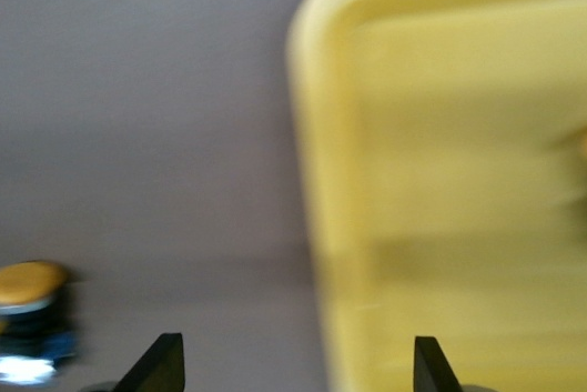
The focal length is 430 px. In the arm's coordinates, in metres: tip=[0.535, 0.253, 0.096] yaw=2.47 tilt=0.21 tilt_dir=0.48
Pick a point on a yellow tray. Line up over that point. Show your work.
Yellow tray: pixel (453, 70)
Going straight down, the gripper lands at: (321, 264)
Gap right in the image ~ 0.067 m
Gap up in the image ~ 0.101 m
Image right, in the arm's axes = (cos(yaw), sin(yaw)) = (cos(2.47), sin(2.47)) = (-0.783, 0.622)
Image up, in the arm's axes = (-sin(yaw), cos(yaw)) = (-0.622, -0.783)
Move = gap right * image right + gap up * image up = 0.067 * (-0.783, 0.622) + 0.101 * (-0.622, -0.783) = (-0.115, -0.037) m
Target = tip + move = (0.535, 0.253) + (-0.115, -0.037) = (0.420, 0.216) m
Distance to move = sqrt((-0.115)**2 + (-0.037)**2) = 0.121 m
Lined up already (within 0.02 m)? 0.121 >= 0.02, so no
